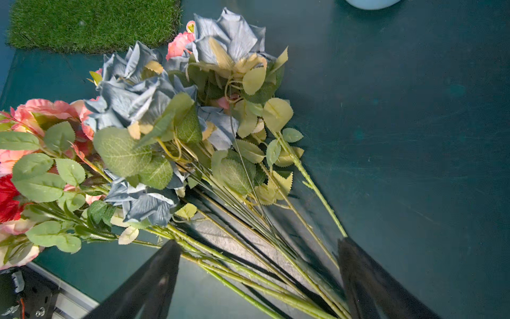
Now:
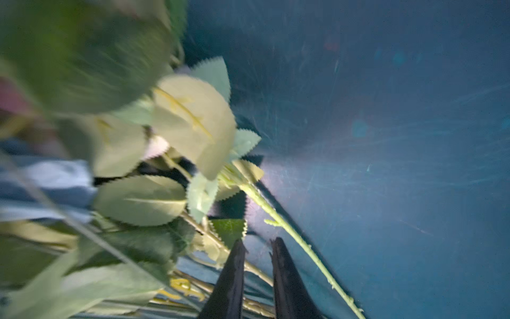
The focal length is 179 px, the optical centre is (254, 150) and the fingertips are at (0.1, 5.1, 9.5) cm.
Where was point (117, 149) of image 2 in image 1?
[247, 123]
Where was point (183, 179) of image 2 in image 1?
[264, 147]
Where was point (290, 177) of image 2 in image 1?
[318, 160]
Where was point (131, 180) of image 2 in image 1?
[244, 142]
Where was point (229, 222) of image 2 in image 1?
[282, 177]
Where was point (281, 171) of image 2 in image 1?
[314, 155]
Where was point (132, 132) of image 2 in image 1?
[253, 118]
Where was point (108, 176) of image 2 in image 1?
[239, 135]
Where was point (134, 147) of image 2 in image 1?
[252, 125]
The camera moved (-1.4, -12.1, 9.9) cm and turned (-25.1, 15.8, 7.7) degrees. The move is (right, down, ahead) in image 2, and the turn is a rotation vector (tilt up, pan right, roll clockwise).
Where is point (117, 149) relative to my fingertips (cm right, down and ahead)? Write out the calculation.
Match in image 1: (247, 123)
Lens distortion: small
With the camera's turn undone = (247, 123) rotated by (25.1, -15.8, -7.7) degrees = (178, 31)
Parallax in y = 31 − 149 = -118 px
Pixels from centre = 31 − 150 = -119 px
Depth = (focal length × move down − pixels from centre × move ahead) / parallax = (179 × (-12.1) − (-119) × 9.9) / (-118) = (-2165.9 − (-1178.1)) / (-118) = -987.8 / (-118) = 8.4 cm
Right of the camera = (x − centre x) × depth / focal length = (117 − 254) × 8.4 / 179 = -6.4 cm
Down from the camera = (y − centre y) × depth / focal length = (149 − 150) × 8.4 / 179 = 0.0 cm
Offset = (right, down, depth) − fingertips = (-6.4, 0.0, 8.4) − (0.1, 5.1, 9.5) = (-6.5, -5.1, -1.1) cm
Between the fingers? no
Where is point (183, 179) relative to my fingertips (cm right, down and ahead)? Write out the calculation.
Match in image 1: (264, 147)
Lens distortion: small
With the camera's turn undone = (264, 147) rotated by (25.1, -15.8, -7.7) degrees = (205, 63)
Parallax in y = 63 − 179 = -116 px
Pixels from centre = 63 − 150 = -87 px
Depth = (focal length × move down − pixels from centre × move ahead) / parallax = (179 × (-12.1) − (-87) × 9.9) / (-116) = (-2165.9 − (-861.3)) / (-116) = -1304.6 / (-116) = 11.2 cm
Right of the camera = (x − centre x) × depth / focal length = (183 − 254) × 11.2 / 179 = -4.4 cm
Down from the camera = (y − centre y) × depth / focal length = (179 − 150) × 11.2 / 179 = 1.8 cm
Offset = (right, down, depth) − fingertips = (-4.4, 1.8, 11.2) − (0.1, 5.1, 9.5) = (-4.5, -3.3, 1.7) cm
Between the fingers? no
